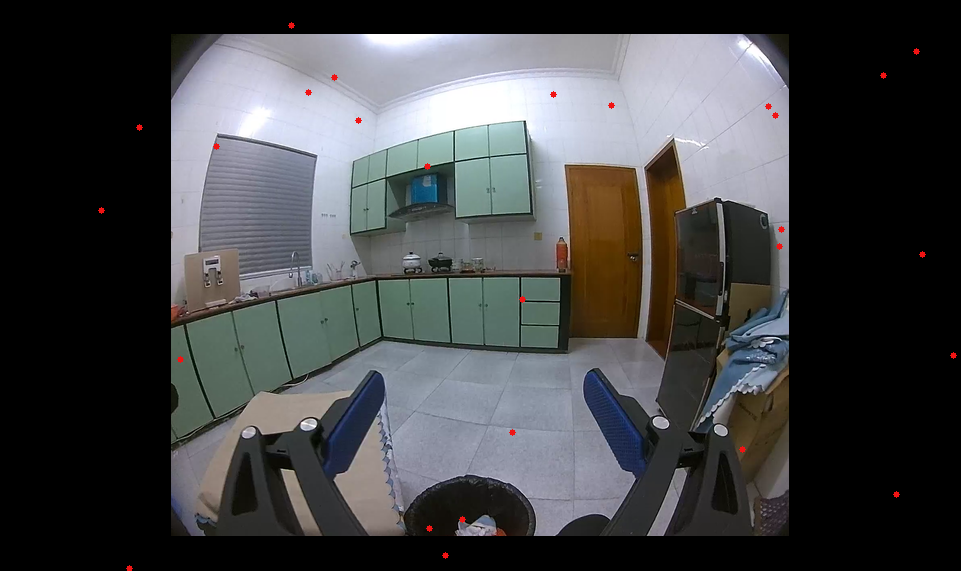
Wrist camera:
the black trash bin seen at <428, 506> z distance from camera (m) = 0.49
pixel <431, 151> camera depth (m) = 2.55
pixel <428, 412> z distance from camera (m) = 1.42
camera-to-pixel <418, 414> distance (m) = 1.39
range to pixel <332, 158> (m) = 2.53
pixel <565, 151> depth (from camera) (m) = 2.58
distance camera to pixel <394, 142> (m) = 3.18
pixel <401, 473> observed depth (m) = 0.87
